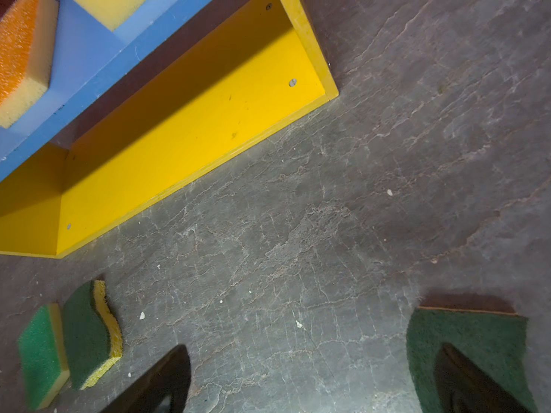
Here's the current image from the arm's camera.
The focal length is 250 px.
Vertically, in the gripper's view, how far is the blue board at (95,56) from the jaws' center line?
4.2 in up.
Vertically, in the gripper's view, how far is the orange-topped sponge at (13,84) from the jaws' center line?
3.5 in up.
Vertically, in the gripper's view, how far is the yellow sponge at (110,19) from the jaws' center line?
5.0 in up.
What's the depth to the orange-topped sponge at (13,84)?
About 8.1 in.
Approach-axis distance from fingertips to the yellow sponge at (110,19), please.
About 6.1 in.
